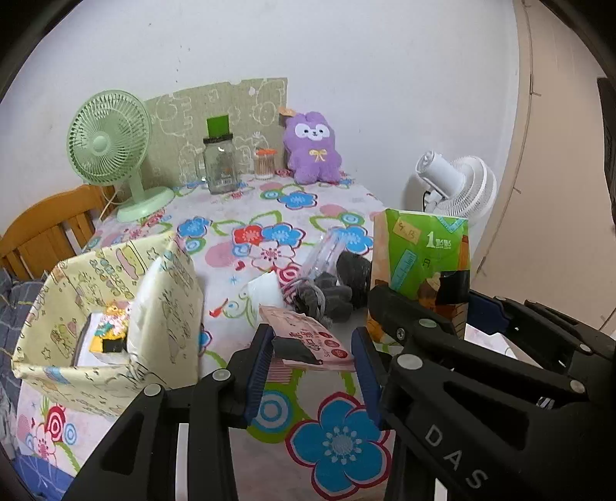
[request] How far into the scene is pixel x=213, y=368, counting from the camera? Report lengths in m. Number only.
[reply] 0.204
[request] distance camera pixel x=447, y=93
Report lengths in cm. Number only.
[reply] 57.8
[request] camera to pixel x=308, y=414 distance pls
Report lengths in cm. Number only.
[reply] 17.5
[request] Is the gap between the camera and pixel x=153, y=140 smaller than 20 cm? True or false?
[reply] false
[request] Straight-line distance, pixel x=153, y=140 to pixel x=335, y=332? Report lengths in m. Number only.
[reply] 0.687
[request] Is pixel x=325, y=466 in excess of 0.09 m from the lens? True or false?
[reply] true
